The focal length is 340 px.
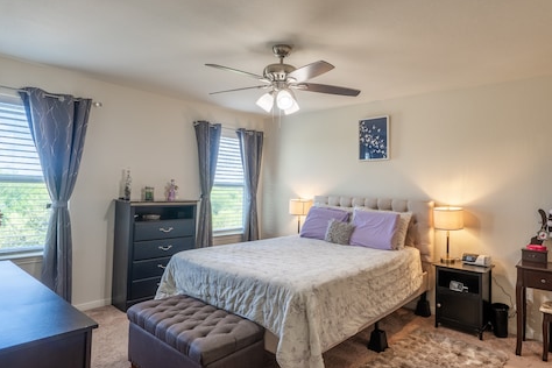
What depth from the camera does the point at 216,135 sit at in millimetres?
5017

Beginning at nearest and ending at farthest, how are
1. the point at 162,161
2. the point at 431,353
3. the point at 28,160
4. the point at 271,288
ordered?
1. the point at 271,288
2. the point at 431,353
3. the point at 28,160
4. the point at 162,161

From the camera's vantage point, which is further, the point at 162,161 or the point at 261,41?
the point at 162,161

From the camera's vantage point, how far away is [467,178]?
3600mm

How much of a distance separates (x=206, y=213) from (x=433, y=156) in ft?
10.1

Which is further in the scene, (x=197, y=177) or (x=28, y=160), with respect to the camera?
(x=197, y=177)

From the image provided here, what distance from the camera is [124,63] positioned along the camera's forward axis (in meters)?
3.44

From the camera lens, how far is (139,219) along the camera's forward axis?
4.16m

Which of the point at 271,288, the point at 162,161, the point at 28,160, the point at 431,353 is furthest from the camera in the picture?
the point at 162,161

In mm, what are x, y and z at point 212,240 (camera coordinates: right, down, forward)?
(-881, 807, 4999)

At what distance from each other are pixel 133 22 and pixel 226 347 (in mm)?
2321

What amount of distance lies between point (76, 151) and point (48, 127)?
0.33m

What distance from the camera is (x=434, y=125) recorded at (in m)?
3.88

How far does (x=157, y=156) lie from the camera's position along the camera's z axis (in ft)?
15.0

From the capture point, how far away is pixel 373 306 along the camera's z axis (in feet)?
9.18

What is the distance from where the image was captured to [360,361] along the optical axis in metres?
2.75

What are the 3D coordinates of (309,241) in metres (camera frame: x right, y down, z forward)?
(0.40, 0.67, 3.98)

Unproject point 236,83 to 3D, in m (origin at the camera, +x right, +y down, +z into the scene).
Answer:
(-0.42, -1.14, 3.92)

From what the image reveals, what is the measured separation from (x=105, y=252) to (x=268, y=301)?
2.62 meters

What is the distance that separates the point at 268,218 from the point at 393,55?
11.6 feet

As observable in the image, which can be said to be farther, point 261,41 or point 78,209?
point 78,209

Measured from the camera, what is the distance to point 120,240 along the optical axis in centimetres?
406

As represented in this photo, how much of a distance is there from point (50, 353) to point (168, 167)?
348 cm
